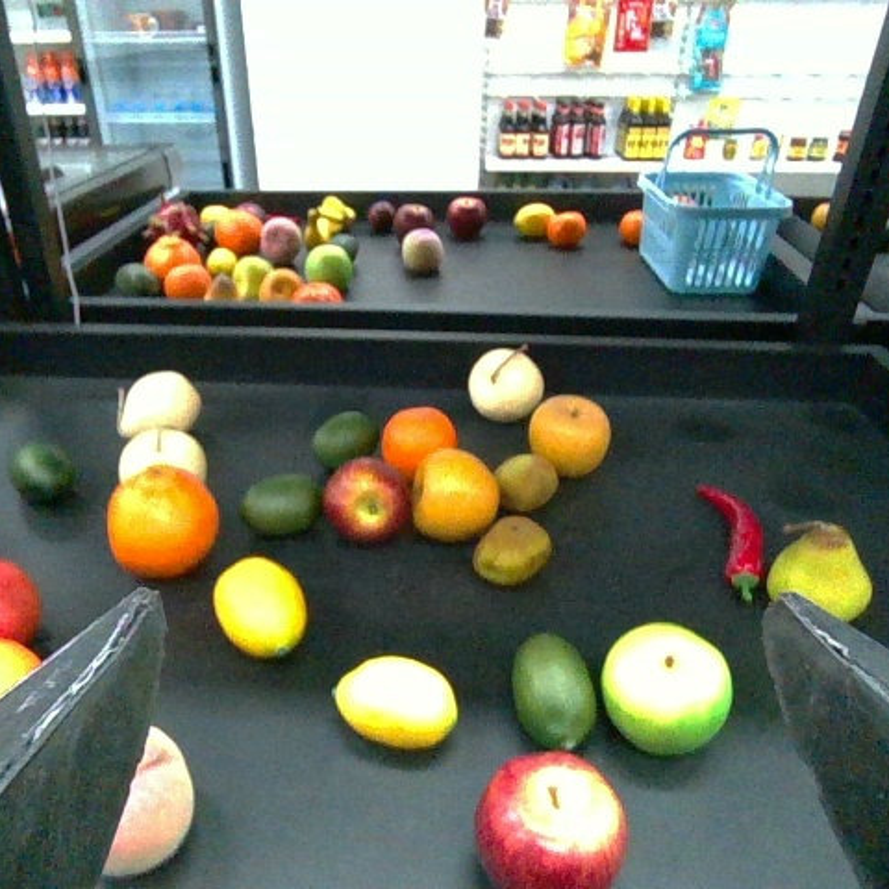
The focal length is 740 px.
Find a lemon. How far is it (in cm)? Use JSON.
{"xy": [391, 699], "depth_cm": 51.0}
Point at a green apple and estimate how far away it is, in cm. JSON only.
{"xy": [663, 676], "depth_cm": 50.1}
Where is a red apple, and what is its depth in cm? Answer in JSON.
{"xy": [552, 825], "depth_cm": 40.7}
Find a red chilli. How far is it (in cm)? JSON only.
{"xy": [745, 554], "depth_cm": 64.7}
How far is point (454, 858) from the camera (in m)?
0.455
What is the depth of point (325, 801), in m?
0.492
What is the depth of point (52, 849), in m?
0.076
